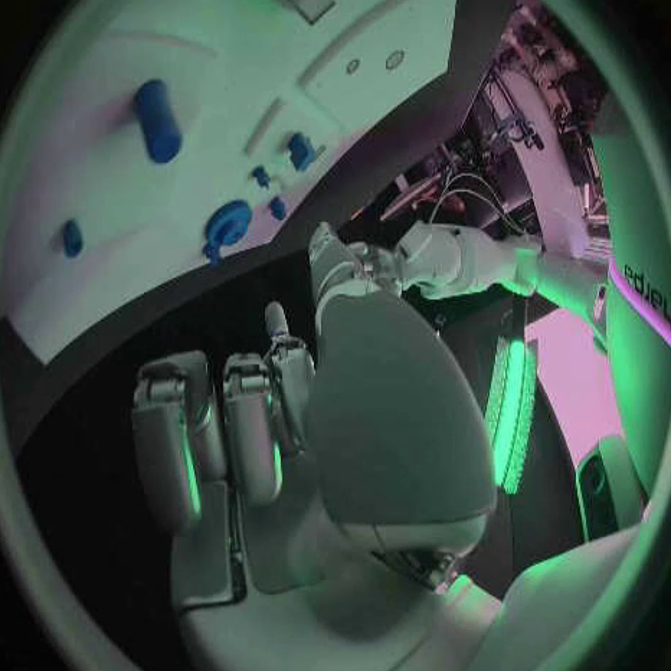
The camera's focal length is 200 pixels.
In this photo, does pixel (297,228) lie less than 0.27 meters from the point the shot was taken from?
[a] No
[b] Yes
[a] No
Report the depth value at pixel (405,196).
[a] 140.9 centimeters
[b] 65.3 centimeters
[a] 140.9 centimeters
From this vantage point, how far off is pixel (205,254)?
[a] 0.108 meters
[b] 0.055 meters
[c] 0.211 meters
[c] 0.211 meters
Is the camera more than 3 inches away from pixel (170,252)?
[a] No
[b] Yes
[b] Yes
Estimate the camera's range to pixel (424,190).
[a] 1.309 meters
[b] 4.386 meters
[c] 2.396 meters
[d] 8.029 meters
[a] 1.309 meters
